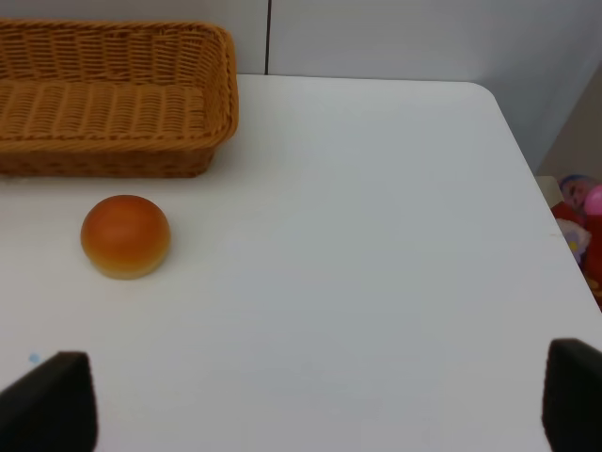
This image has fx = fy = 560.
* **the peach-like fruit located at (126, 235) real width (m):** 0.066
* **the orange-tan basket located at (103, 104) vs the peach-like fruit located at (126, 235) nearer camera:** peach-like fruit
